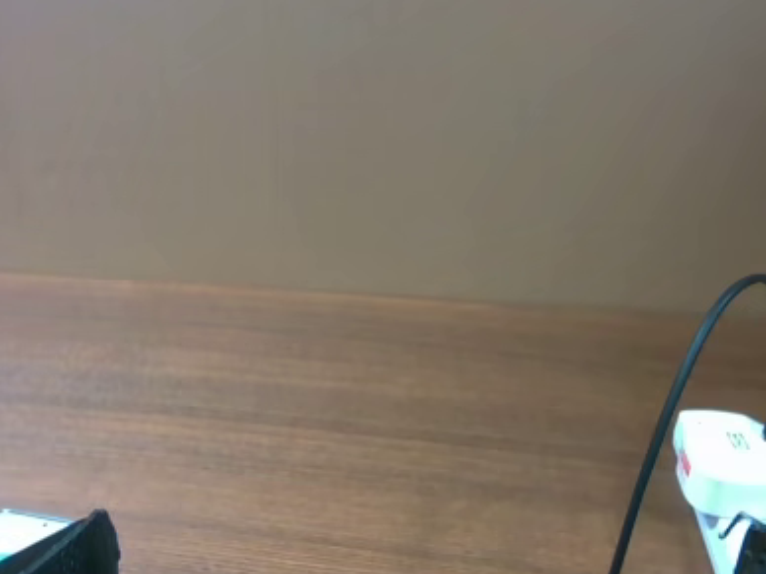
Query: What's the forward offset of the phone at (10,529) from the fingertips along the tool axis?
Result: Approximately 18.7 centimeters.
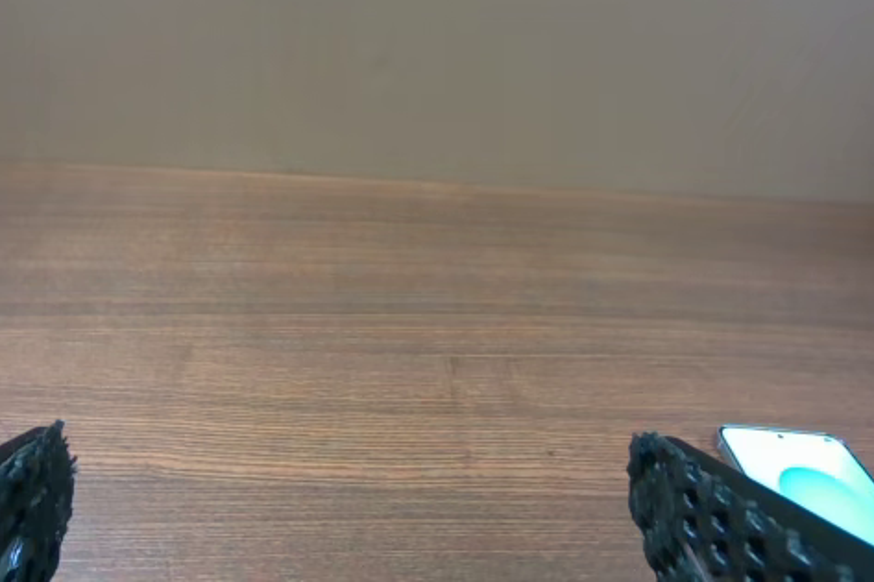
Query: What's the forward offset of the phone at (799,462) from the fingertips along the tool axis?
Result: Approximately 16.5 centimeters.
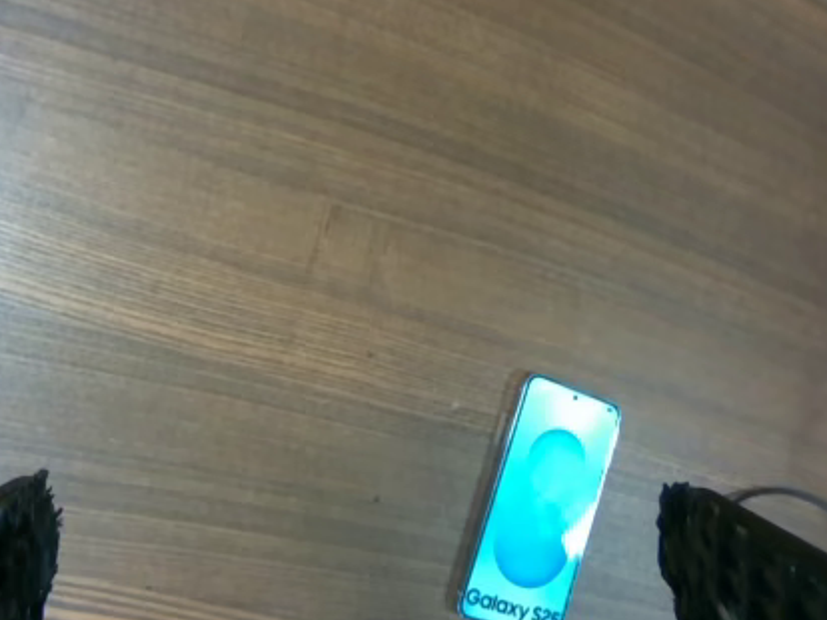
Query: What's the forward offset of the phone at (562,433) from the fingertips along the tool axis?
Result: Approximately 24.4 centimeters.
